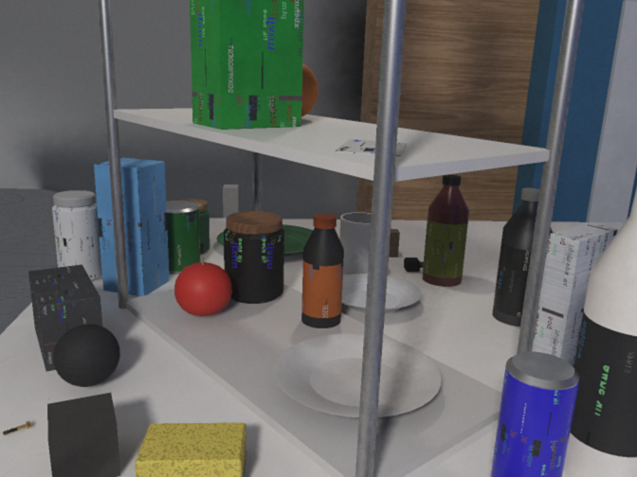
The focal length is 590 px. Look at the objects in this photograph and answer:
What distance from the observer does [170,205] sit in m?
0.982

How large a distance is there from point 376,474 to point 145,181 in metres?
0.545

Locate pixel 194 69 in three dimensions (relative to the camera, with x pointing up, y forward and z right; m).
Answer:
(0.178, 0.623, -0.130)

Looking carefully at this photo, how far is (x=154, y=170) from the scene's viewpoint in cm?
87.4

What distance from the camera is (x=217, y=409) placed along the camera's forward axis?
0.609m

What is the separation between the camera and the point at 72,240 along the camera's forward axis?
90.4 cm

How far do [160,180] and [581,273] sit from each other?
23.66 inches

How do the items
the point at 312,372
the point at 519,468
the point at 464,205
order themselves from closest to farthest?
the point at 519,468
the point at 312,372
the point at 464,205

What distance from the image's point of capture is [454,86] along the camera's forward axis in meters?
1.696

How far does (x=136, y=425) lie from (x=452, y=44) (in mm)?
1423

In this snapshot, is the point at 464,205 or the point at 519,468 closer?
the point at 519,468

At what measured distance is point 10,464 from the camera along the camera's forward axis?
0.520 metres

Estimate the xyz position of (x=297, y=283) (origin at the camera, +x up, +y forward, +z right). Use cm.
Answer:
(-7.4, 96.3, -3.5)

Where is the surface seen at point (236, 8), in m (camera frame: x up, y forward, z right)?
(0.224, 0.575, -0.080)

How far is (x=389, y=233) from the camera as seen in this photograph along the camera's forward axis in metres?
0.415

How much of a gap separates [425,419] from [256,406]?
170 millimetres

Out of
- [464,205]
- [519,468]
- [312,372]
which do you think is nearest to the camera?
[519,468]

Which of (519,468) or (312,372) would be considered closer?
(519,468)

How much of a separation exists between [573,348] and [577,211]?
112.6 centimetres

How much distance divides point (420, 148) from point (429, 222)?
1.492 ft

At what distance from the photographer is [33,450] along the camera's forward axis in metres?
0.538

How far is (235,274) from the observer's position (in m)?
0.838
